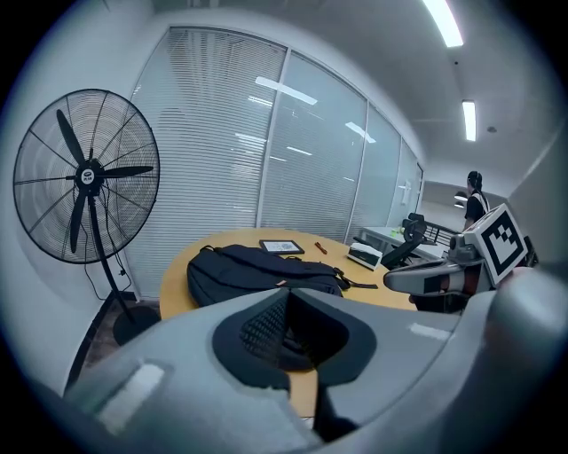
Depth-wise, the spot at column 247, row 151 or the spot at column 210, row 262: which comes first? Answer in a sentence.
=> The spot at column 210, row 262 is closest.
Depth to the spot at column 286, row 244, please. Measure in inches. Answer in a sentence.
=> It's 29.0 inches away.
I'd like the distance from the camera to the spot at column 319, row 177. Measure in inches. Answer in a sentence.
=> The spot at column 319, row 177 sits about 46.3 inches away.
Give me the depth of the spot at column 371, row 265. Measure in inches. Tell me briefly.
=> Estimated at 22.9 inches.
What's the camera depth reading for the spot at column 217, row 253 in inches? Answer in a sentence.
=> I'd say 15.7 inches.
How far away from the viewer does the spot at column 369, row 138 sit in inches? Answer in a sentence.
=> I'd say 52.4 inches.
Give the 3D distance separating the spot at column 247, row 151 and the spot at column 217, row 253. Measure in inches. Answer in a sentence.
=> It comes to 30.4 inches.
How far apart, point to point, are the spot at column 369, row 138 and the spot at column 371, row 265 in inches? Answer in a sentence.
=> It comes to 63.0 inches.
